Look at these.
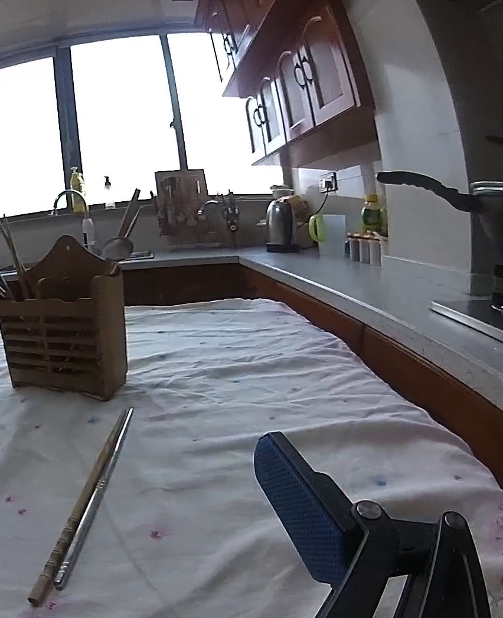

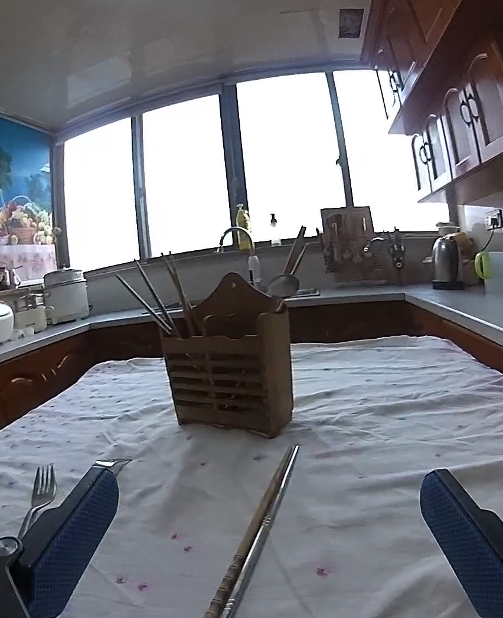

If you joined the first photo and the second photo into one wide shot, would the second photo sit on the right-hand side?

No

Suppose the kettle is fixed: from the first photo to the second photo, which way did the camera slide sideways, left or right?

Left

